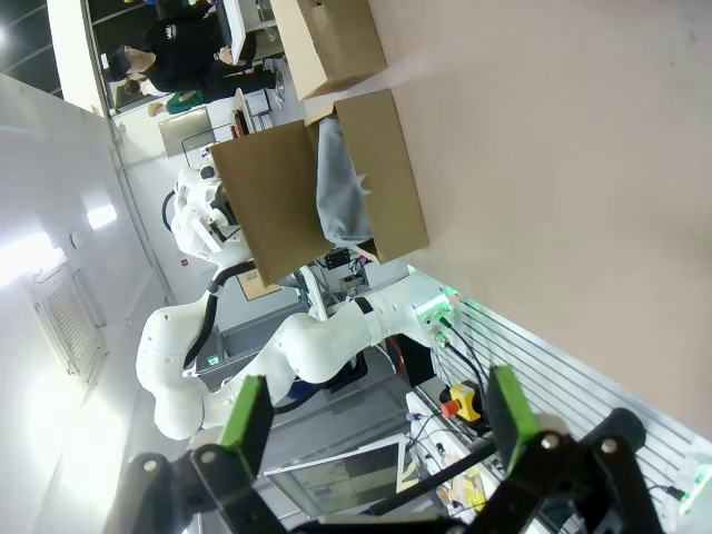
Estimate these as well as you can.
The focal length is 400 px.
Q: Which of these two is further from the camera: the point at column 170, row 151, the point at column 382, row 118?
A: point at column 170, row 151
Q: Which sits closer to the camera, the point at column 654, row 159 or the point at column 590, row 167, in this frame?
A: point at column 654, row 159
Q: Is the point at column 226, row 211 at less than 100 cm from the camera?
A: yes
